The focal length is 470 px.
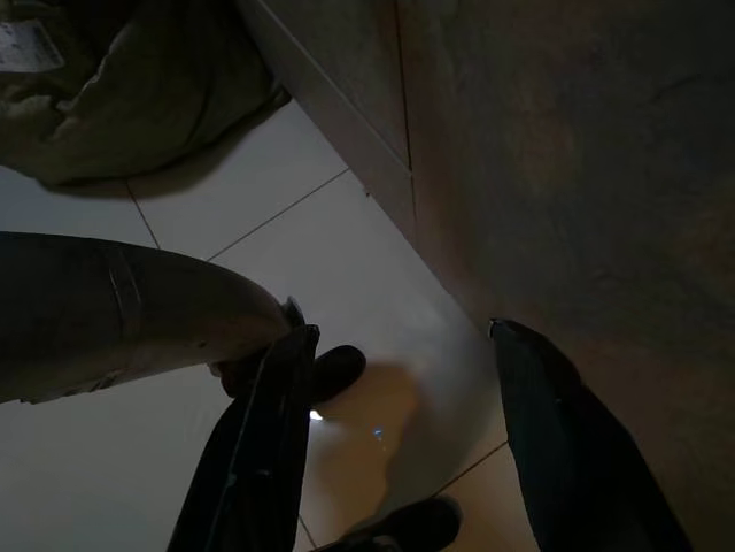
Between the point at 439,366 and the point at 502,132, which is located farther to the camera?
the point at 439,366

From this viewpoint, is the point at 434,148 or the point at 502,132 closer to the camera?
the point at 502,132

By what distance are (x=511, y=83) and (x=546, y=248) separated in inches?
4.99

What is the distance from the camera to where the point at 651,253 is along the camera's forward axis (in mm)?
239

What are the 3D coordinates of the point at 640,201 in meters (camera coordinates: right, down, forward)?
(0.132, -0.029, 0.225)

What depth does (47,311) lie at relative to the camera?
0.239m

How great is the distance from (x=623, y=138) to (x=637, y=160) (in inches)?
0.47

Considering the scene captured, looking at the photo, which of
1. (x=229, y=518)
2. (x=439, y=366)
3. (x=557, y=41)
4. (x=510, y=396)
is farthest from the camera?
(x=439, y=366)

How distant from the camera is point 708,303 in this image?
8.85 inches

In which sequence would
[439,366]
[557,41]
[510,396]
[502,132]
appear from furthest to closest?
[439,366], [502,132], [557,41], [510,396]

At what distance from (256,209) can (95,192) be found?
36.1 centimetres

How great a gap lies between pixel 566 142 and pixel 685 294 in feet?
0.322

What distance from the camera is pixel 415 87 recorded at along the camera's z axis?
0.381 metres

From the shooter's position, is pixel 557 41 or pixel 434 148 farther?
pixel 434 148

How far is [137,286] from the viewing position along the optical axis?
0.289 metres

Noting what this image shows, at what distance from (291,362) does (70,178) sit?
1.021 metres

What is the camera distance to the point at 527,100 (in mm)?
258

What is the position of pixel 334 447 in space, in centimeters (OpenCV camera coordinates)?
(-4.8, 27.7, 69.7)

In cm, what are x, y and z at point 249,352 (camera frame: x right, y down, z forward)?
(-10.6, 8.1, 42.4)

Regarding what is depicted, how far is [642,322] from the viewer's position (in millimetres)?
283

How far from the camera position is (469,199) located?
0.422m

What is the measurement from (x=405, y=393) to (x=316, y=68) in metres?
0.482

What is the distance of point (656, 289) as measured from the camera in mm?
252
